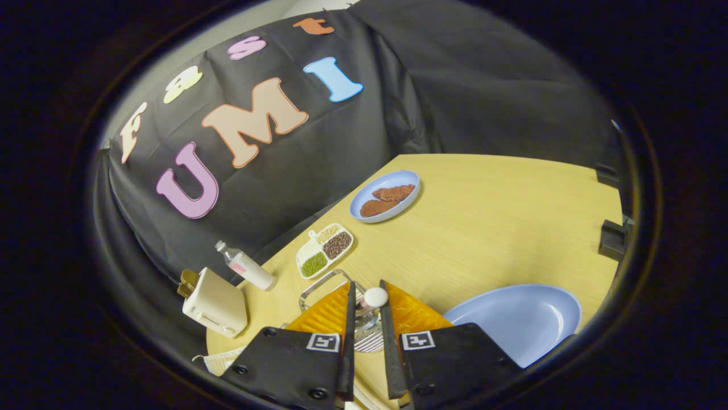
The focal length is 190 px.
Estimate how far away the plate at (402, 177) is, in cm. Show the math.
Actual size ≈ 21.9 cm
Edge pixels: (351, 214), (419, 180)
Apparent size = √((419 - 351)² + (214 - 180)²) = 76 px
Depth = focal length · actual size / apparent size = 190 · 21.9 / 76 = 54.8 cm
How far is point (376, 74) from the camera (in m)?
0.649
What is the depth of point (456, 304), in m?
0.204
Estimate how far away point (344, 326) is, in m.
0.084
